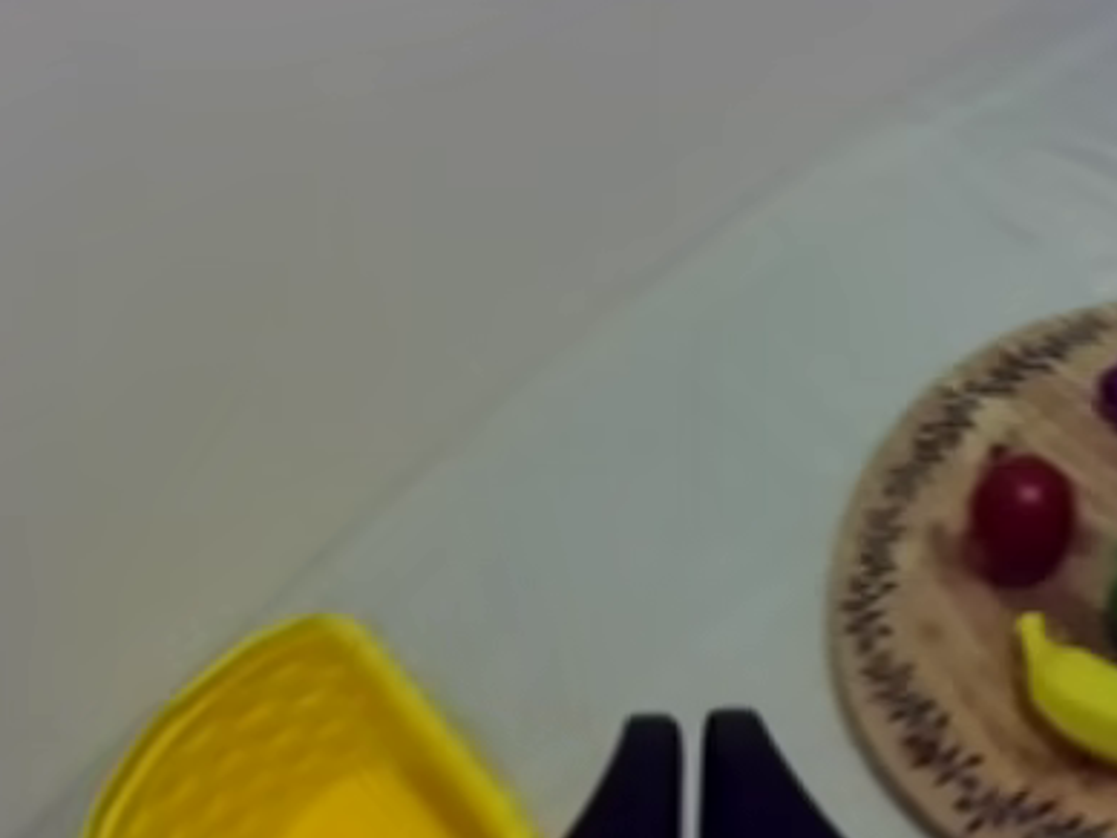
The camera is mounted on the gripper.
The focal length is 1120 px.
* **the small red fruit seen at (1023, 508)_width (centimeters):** 5.0
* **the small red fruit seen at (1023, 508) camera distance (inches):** 19.1
